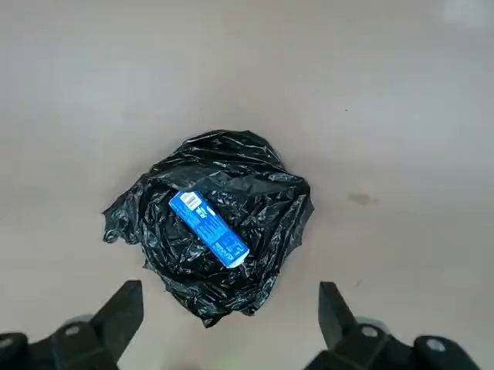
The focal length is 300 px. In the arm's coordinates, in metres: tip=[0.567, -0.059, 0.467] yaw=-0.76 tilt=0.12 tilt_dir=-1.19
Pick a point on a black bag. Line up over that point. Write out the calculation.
Black bag: pixel (234, 167)
Going straight down, the gripper lands at: (223, 185)
Error right in the image ≈ 0.022 m
Error up in the image ≈ 0.017 m
Image right, in the arm's axes = (cos(yaw), sin(yaw)) = (cos(-0.76), sin(-0.76)) = (0.725, -0.689)
Image up, in the arm's axes = (-sin(yaw), cos(yaw)) = (0.689, 0.725)
Move = error right × image right + error up × image up = 0.022 × (0.725, -0.689) + 0.017 × (0.689, 0.725) = (0.028, -0.003) m
Goal = tip + move = (0.567, -0.059) + (0.028, -0.003) = (0.595, -0.062) m
Length of the move = √(0.028² + (-0.003)²) = 0.028 m
Lined up to begin with (within 0.02 m)? 0.028 ≥ 0.02, so no
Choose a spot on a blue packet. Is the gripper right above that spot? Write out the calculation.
Blue packet: pixel (191, 207)
Going straight down, the gripper lands at: (223, 185)
Error right in the image ≈ -0.060 m
Error up in the image ≈ -0.054 m
Image right, in the arm's axes = (cos(yaw), sin(yaw)) = (cos(-0.76), sin(-0.76)) = (0.725, -0.689)
Image up, in the arm's axes = (-sin(yaw), cos(yaw)) = (0.689, 0.725)
Move = error right × image right + error up × image up = -0.060 × (0.725, -0.689) + (-0.054) × (0.689, 0.725) = (-0.081, 0.002) m
Goal = tip + move = (0.567, -0.059) + (-0.081, 0.002) = (0.486, -0.057) m
Length of the move = √((-0.081)² + 0.002²) = 0.081 m
Lined up (within 0.02 m)? 0.081 ≥ 0.02, so no
